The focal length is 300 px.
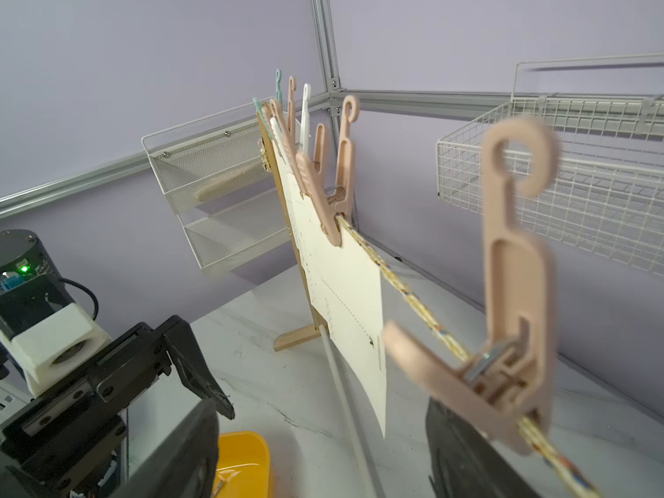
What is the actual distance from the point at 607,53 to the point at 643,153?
0.372 feet

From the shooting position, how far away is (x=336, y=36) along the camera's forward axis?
2.353ft

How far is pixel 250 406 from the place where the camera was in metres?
0.565

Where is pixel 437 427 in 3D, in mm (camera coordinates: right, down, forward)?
(31, 49, 90)

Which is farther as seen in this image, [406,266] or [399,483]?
[406,266]

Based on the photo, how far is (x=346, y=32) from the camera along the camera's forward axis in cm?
68.6

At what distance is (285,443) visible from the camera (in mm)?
503

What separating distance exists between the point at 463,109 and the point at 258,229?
54.3cm

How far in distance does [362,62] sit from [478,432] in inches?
29.39

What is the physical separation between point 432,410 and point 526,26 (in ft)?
1.632

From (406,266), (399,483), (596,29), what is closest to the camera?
(596,29)

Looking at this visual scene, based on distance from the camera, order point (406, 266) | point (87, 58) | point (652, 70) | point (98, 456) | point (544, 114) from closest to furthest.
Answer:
point (98, 456), point (652, 70), point (544, 114), point (87, 58), point (406, 266)

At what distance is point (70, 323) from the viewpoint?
17.9 cm

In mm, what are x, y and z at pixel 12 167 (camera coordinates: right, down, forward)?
(-596, -141, 524)

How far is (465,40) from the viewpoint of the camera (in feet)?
1.549

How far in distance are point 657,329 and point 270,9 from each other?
87.1 cm

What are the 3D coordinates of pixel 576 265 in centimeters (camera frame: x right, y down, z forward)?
(37.7, 2.3, 47.7)

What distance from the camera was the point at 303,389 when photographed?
0.573m

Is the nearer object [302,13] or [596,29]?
[596,29]

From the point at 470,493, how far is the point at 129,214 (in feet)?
2.526

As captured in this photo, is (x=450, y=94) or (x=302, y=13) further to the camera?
(x=302, y=13)

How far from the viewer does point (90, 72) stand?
0.534 metres

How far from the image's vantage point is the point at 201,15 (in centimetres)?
59.3
